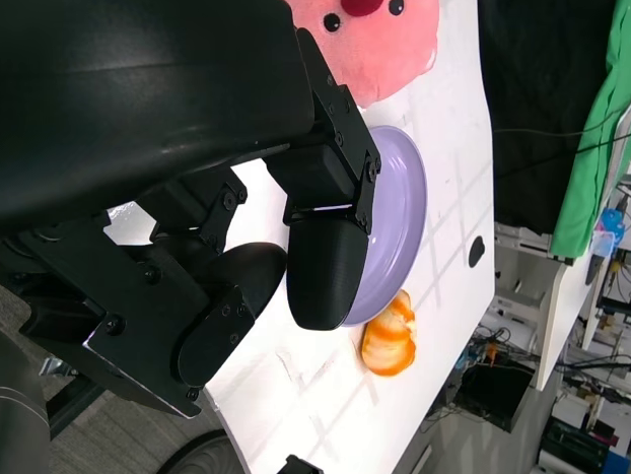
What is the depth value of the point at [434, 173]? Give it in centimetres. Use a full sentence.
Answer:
The distance between the lens and the point at [434, 173] is 51.9 cm.
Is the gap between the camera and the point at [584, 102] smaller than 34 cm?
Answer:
no
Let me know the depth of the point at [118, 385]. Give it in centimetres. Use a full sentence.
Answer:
The point at [118, 385] is at a depth of 8.4 cm.
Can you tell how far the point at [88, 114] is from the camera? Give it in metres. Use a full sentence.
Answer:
The camera sees the point at [88, 114] at a depth of 0.055 m.
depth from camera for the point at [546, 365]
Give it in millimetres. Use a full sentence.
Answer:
In camera coordinates, the point at [546, 365] has a depth of 1319 mm.
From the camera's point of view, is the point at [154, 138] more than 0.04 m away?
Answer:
yes
